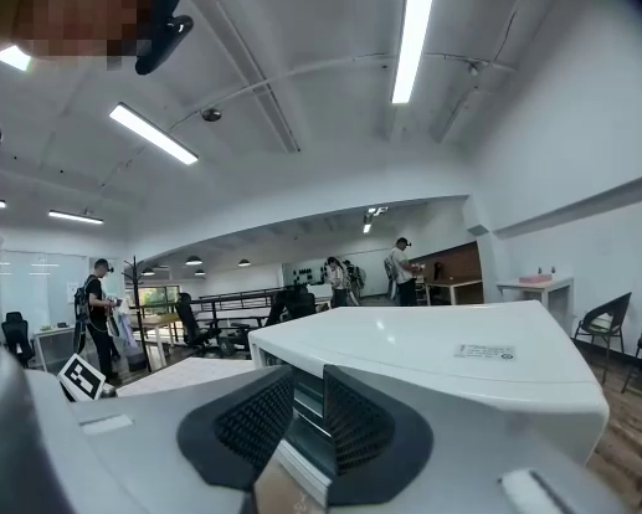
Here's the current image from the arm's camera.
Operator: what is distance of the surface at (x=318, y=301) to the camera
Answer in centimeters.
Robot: Roughly 334.2cm
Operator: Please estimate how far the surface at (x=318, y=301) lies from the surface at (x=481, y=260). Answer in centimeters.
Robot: Roughly 294.6cm
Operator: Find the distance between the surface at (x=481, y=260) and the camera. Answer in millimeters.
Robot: Roughly 2652mm
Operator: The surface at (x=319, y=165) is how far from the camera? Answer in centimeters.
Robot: Roughly 299.4cm
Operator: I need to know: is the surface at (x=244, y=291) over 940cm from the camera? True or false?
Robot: False
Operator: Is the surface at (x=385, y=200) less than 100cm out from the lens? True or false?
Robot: False
